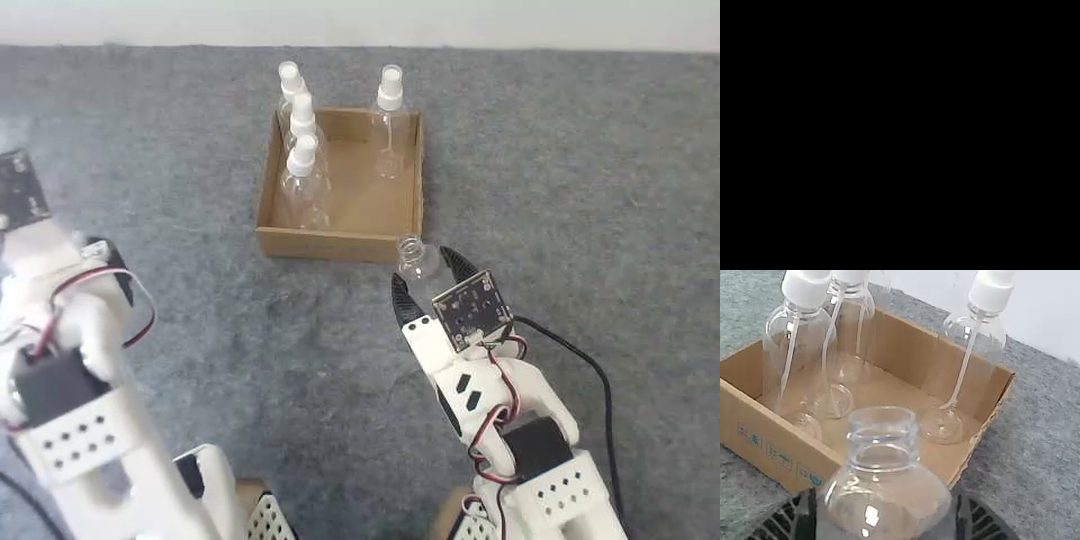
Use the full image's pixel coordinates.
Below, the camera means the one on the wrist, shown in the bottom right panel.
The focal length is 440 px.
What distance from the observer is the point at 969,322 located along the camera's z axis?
11.42 inches

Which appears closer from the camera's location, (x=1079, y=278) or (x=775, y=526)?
(x=775, y=526)

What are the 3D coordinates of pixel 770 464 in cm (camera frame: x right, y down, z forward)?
(-7.6, 3.5, 25.4)

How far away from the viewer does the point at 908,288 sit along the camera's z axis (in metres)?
0.508

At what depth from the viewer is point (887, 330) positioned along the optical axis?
1.182ft

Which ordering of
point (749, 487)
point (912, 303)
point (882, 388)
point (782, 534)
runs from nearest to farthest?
point (782, 534) < point (749, 487) < point (882, 388) < point (912, 303)

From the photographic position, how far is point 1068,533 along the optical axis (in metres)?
0.281

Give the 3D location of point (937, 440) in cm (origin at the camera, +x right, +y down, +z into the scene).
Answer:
(2.7, 2.6, 31.7)

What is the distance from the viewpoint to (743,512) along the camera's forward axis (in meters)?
0.241

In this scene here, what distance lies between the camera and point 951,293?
492mm

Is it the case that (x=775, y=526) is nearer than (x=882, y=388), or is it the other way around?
(x=775, y=526)

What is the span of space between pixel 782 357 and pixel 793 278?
0.053m

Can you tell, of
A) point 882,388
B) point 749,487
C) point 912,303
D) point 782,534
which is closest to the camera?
point 782,534

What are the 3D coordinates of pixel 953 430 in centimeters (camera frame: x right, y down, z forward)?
(3.9, 1.9, 32.8)

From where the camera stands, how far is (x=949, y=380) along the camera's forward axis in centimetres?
33.1

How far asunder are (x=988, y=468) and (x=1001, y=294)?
116 mm

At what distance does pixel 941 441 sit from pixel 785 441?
0.124m

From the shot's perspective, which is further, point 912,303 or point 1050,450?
point 912,303

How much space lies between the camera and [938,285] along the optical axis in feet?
1.618

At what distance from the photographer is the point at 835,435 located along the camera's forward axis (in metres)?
0.311

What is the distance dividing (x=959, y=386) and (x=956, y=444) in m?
0.042

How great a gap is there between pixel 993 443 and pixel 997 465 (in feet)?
0.073

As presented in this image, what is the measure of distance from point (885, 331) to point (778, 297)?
0.433 feet
